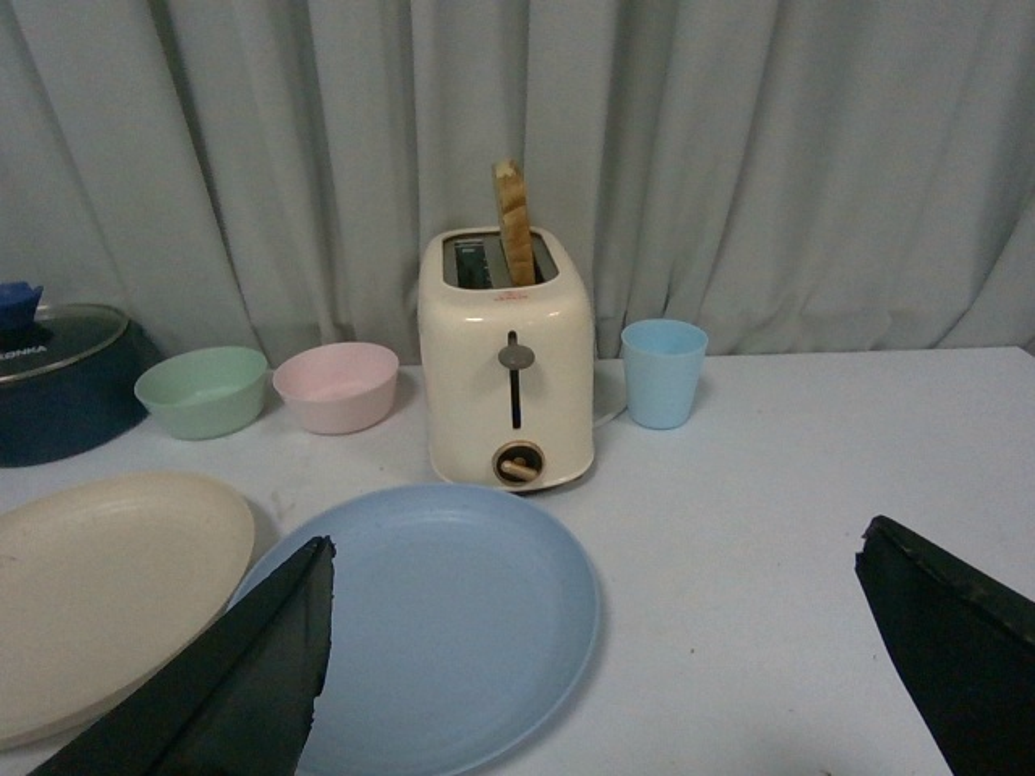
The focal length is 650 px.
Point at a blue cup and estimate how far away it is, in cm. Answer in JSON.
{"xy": [667, 374], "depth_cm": 56.1}
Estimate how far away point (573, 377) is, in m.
0.470
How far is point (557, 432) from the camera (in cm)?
48.4
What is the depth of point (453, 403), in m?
0.470
